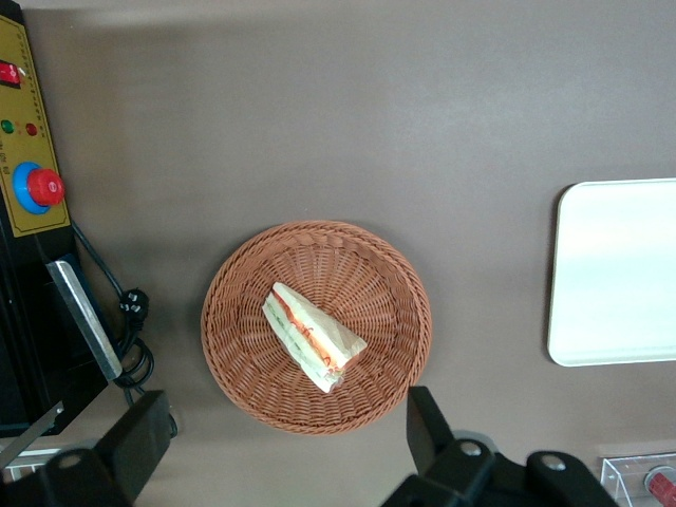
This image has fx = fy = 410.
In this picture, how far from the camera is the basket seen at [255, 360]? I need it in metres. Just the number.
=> 0.570
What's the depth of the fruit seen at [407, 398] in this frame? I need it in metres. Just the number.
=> not visible
